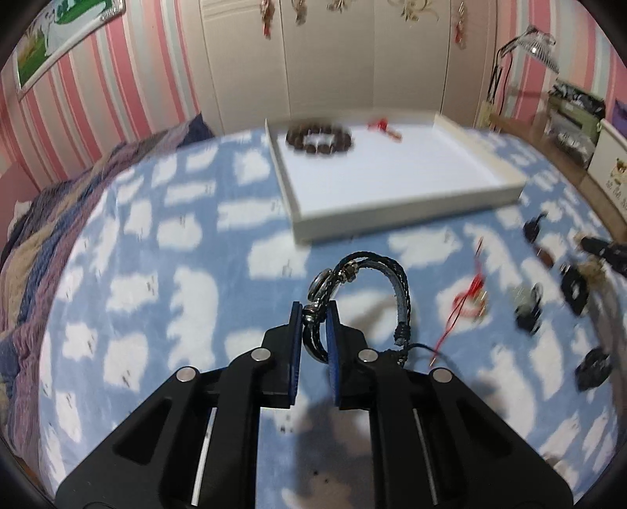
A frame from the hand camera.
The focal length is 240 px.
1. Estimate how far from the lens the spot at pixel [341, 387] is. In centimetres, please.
In this image, the depth of the spot at pixel [341, 387] is roughly 6.6 cm.
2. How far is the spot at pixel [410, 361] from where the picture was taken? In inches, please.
The range from the camera to the spot at pixel [410, 361] is 5.9 in.
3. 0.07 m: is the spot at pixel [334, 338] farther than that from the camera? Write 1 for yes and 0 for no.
1
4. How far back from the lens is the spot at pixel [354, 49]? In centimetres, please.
In camera coordinates, the spot at pixel [354, 49] has a depth of 76.5 cm.
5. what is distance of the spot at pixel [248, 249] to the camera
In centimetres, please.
Looking through the camera, the spot at pixel [248, 249] is about 21.7 cm away.
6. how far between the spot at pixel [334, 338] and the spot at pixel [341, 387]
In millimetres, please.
The distance separating the spot at pixel [334, 338] and the spot at pixel [341, 387] is roughly 25 mm.
